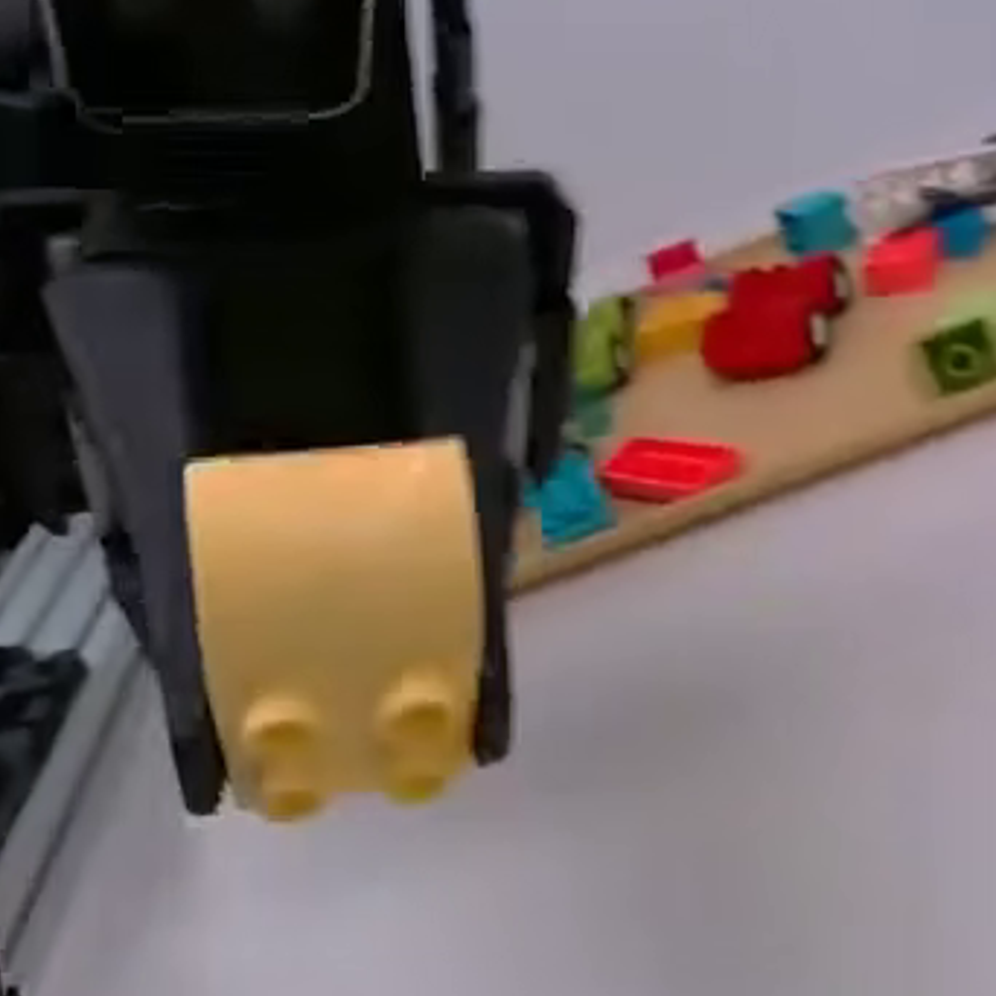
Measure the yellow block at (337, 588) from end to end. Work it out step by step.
Physical size ≈ 3.9 cm
Edges: (324, 450), (358, 789)
Size in pixels = √((358 − 324)² + (789 − 450)²) = 341 px
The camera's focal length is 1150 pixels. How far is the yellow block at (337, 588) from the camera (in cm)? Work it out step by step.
Depth = focal length × physical size / size in pixels = 1150 × 3.9 / 341 = 13.2 cm
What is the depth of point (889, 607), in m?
0.405
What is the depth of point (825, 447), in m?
0.491
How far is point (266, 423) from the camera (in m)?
0.196
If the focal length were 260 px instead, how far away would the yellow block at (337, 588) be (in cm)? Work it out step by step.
Depth = focal length × physical size / size in pixels = 260 × 3.9 / 341 = 3.0 cm
